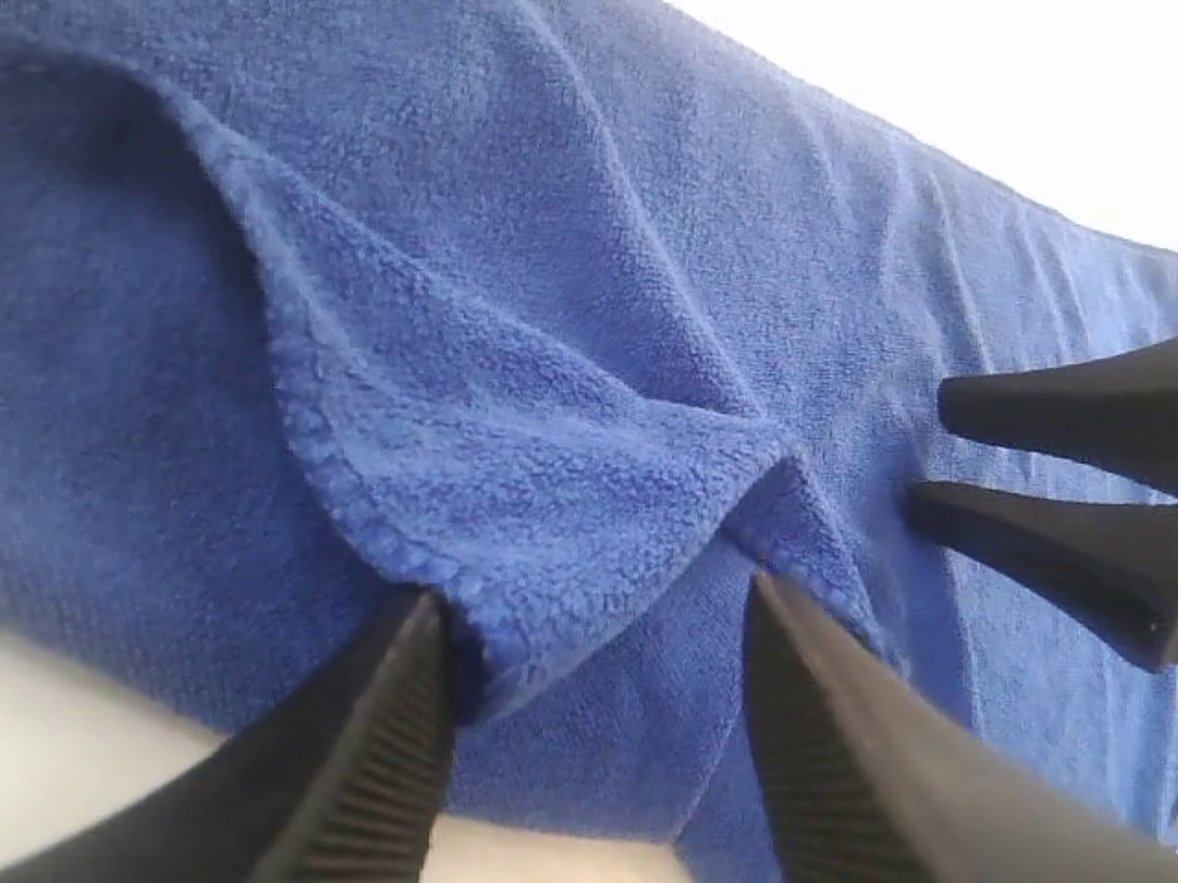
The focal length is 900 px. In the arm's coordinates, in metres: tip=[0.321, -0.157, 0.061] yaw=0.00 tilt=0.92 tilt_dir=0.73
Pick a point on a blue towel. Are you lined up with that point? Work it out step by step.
Blue towel: pixel (534, 308)
Spot straight below the gripper: (537, 637)
Offset right in the picture: about 0.023 m
Offset up in the picture: about 0.061 m
Picture right, in the arm's axes = (cos(yaw), sin(yaw)) = (cos(0.00), sin(0.00)) = (1.000, 0.000)
Picture up, in the arm's axes = (-sin(yaw), cos(yaw)) = (0.000, 1.000)
Move = offset right * picture right + offset up * picture up = 0.023 * (1.000, 0.000) + 0.061 * (0.000, 1.000) = (0.023, 0.061) m
Target = tip + move = (0.321, -0.157) + (0.023, 0.061) = (0.344, -0.096) m
Length of the move = sqrt(0.023^2 + 0.061^2) = 0.065 m
Lined up (within 0.02 m)? 0.065 >= 0.02, so no
